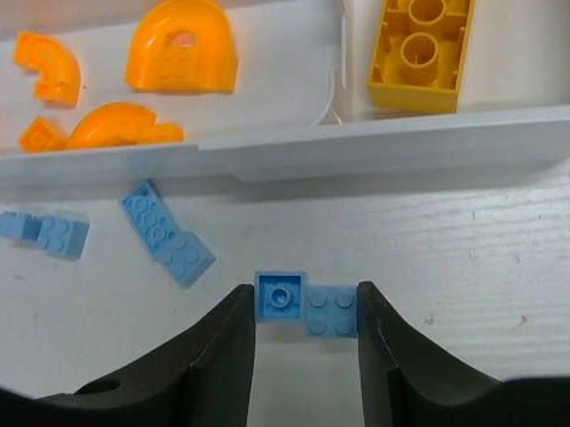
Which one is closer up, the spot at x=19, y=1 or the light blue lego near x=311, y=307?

The light blue lego near x=311, y=307.

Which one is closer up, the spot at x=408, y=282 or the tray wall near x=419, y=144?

The tray wall near x=419, y=144.

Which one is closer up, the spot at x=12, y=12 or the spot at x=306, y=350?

The spot at x=306, y=350.

